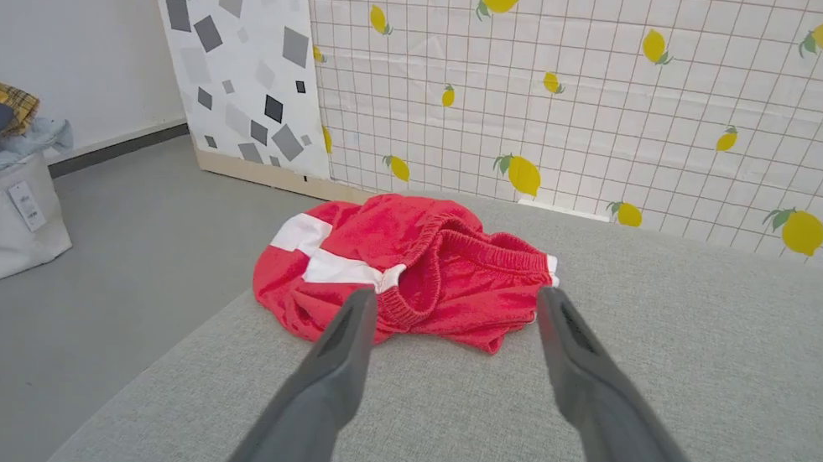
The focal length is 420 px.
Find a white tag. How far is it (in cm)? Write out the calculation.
Location: (28, 205)
Edges: (15, 183), (37, 228)
Span in the image = sqrt((37 - 15)^2 + (228 - 183)^2) = 50 px
Physical span: about 10.7 cm
Depth = focal length * physical span / span in the image = 420 * 10.7 / 50 = 89.9 cm
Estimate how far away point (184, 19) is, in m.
1.140
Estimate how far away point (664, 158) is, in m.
0.862
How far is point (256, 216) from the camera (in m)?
1.224
